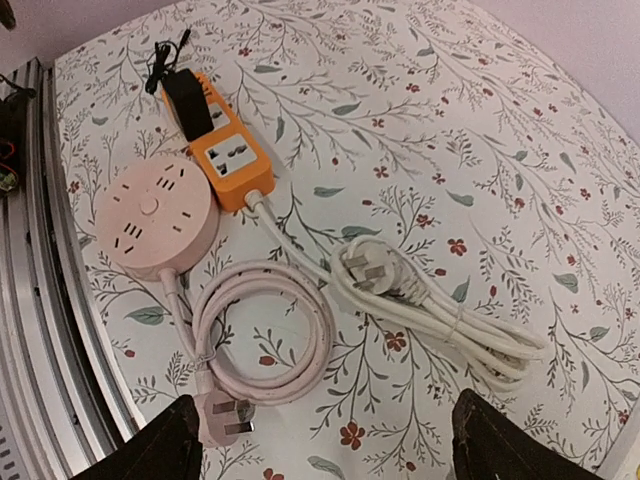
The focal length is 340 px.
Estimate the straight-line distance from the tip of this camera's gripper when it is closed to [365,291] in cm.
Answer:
13.0

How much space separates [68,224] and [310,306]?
0.244 m

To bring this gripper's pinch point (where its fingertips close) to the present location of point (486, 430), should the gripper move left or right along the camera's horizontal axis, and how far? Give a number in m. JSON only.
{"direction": "right", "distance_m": 0.040}

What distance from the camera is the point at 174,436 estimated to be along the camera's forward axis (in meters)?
0.074

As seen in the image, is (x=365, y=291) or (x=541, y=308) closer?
(x=365, y=291)

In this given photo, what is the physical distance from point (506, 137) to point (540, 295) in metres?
0.181

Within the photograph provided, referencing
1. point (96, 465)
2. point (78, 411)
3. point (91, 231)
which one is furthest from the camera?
point (91, 231)

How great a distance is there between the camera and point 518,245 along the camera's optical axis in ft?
0.894

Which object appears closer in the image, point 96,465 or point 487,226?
point 96,465

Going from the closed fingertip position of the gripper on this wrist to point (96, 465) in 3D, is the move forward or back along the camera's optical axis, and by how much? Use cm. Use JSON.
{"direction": "back", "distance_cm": 4.2}

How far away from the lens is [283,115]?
0.322 m

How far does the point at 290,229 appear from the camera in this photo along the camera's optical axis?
0.877ft

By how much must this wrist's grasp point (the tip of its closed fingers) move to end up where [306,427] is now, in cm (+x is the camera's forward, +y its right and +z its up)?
(11.0, -1.1, -7.3)

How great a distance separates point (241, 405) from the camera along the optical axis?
20.3 centimetres

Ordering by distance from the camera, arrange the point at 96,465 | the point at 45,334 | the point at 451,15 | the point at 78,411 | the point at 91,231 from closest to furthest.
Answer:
the point at 96,465 → the point at 78,411 → the point at 45,334 → the point at 91,231 → the point at 451,15

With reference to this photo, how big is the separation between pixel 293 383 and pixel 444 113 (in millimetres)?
306

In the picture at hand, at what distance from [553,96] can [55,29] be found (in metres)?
0.793

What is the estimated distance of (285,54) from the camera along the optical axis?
37.0 centimetres

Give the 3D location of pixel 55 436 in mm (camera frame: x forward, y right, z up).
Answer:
(178, -208, -155)

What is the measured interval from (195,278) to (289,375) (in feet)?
0.330

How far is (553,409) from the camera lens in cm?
20.9

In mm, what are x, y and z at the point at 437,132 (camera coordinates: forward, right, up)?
(325, 119, 108)

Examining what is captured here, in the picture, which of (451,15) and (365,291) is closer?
(365,291)

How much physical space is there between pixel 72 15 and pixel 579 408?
0.832m

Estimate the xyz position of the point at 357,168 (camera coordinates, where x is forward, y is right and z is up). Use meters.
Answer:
(0.297, 0.032, 0.062)

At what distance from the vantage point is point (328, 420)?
0.678ft

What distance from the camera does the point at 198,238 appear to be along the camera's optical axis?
0.233 m
